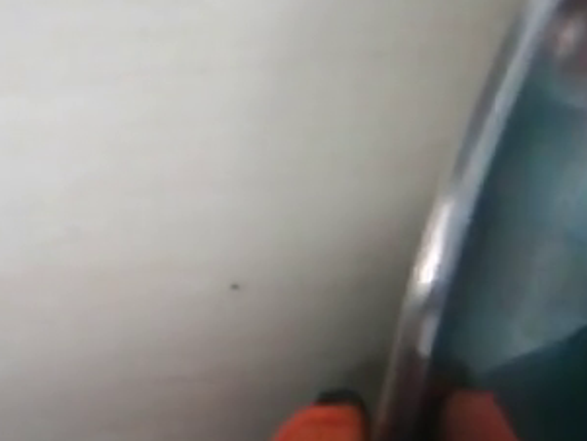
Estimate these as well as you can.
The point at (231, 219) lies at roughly 0.12 metres from the camera.
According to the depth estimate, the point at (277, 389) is 0.13 metres from the camera.
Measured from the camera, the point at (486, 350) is 0.12 metres away.
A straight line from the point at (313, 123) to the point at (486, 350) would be 0.04 metres long.
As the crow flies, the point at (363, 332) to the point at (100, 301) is 0.04 metres.
